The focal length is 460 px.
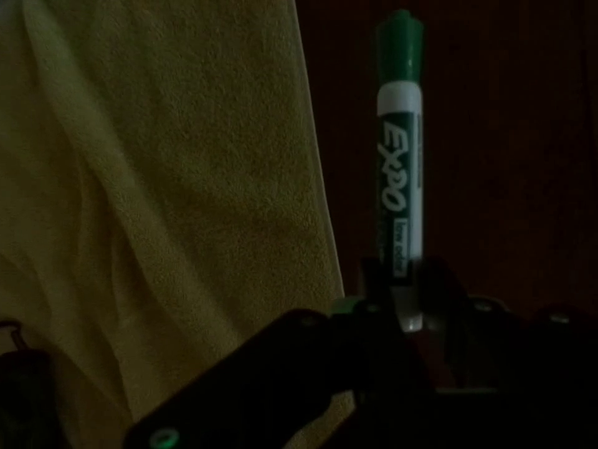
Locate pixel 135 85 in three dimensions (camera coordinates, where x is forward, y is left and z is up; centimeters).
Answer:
(40.1, 14.0, 11.9)

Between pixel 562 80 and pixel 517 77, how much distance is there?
0.02 m

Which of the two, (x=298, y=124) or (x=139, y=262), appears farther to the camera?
(x=139, y=262)

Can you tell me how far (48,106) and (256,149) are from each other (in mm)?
247

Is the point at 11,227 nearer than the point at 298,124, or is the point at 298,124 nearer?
the point at 298,124

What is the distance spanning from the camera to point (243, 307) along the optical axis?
0.38 m

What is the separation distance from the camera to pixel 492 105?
10.45 inches

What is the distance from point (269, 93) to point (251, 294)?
0.16 m

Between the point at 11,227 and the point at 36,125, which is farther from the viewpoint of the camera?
the point at 11,227

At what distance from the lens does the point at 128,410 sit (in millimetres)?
469

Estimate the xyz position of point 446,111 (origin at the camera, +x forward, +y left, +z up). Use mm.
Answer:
(280, -92, 70)

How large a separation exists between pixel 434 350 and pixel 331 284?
0.20m

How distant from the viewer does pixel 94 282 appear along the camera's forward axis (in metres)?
0.47

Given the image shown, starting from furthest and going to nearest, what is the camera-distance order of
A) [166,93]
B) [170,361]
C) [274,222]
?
[170,361], [166,93], [274,222]

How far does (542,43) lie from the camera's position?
0.25 meters

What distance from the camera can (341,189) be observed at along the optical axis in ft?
1.08

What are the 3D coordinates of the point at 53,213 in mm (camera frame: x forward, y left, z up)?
(487, 253, 11)

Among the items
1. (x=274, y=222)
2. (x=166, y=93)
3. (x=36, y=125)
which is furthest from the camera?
(x=36, y=125)

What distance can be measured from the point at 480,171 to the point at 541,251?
5.9 centimetres

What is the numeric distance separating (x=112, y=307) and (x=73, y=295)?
59 millimetres

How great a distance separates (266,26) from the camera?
0.33m

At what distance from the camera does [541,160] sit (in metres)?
0.26

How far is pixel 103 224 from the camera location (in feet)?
1.48
